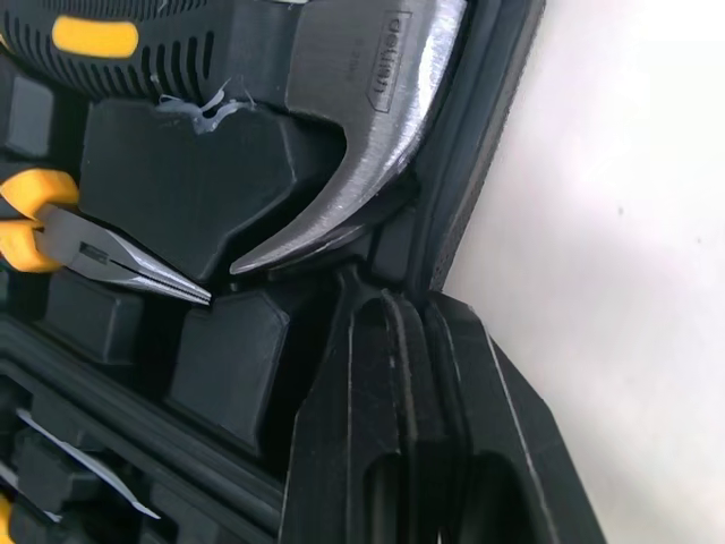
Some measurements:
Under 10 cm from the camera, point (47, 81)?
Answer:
No
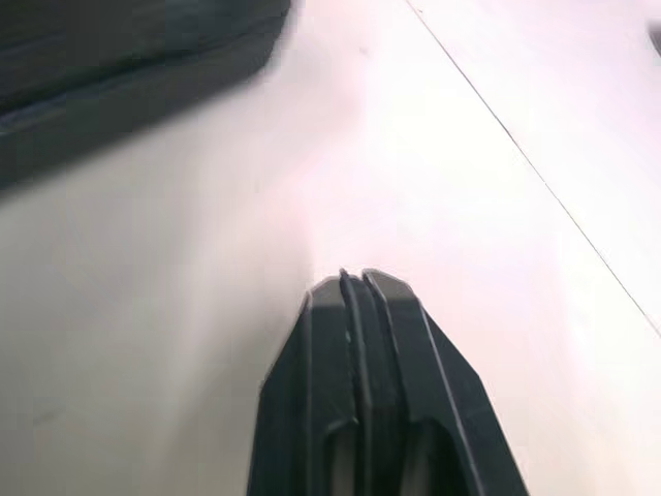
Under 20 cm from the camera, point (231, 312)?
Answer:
Yes
